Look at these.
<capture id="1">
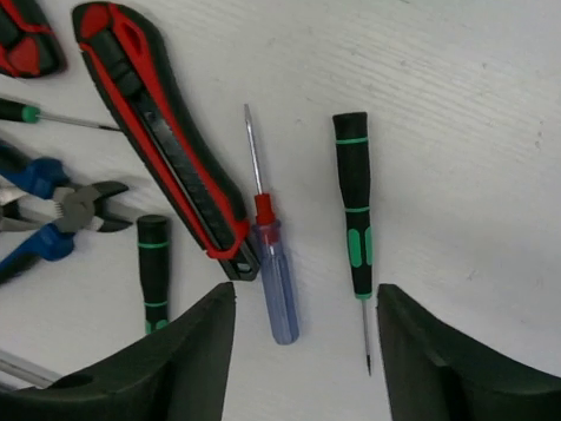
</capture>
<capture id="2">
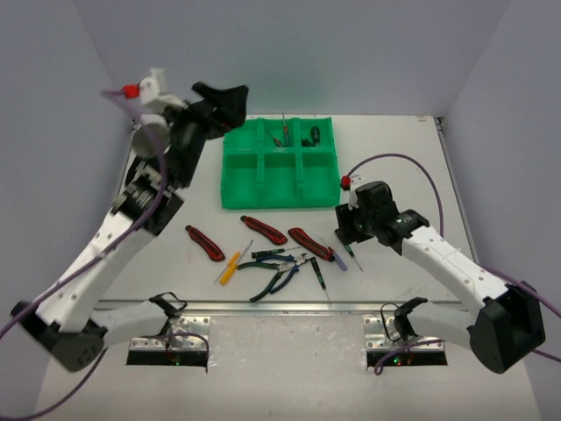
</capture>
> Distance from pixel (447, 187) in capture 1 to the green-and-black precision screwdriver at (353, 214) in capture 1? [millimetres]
51
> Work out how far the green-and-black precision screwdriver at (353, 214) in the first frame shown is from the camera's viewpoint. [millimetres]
233
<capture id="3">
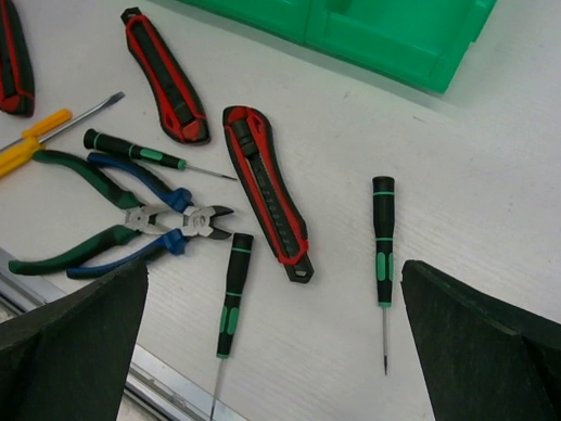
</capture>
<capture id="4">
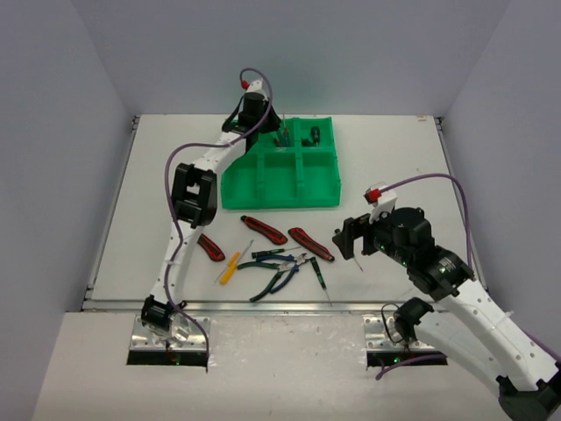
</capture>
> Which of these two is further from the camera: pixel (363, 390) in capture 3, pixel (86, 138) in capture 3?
pixel (86, 138) in capture 3
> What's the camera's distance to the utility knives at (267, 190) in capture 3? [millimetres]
338
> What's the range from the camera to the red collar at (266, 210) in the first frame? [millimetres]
241
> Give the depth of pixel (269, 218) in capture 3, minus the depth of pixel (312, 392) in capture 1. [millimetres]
65
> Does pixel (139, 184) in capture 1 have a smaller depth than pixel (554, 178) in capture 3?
Yes.
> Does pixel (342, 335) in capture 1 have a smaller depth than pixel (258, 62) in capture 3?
Yes.
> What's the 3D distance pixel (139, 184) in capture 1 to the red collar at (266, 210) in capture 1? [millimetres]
72
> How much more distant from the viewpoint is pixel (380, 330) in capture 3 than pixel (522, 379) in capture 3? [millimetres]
240
